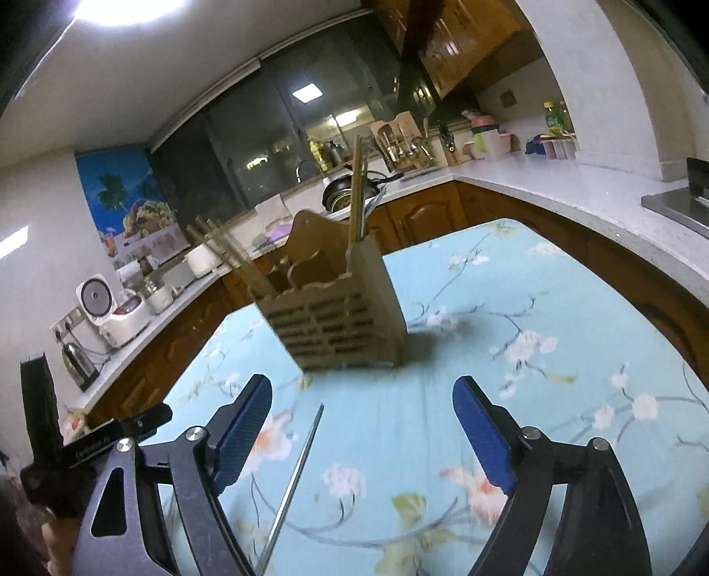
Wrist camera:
The photo places the thin metal chopstick at (294, 483) at a depth of 20.1 cm.
The spot at (422, 231) lies at a distance from the thin metal chopstick at (294, 483) of about 124.5 cm.
Of the two, the spot at (450, 161) and the spot at (310, 425), the one nearest the camera is the spot at (310, 425).
Of the spot at (227, 452) and the spot at (278, 214), the more distant from the viewpoint is the spot at (278, 214).
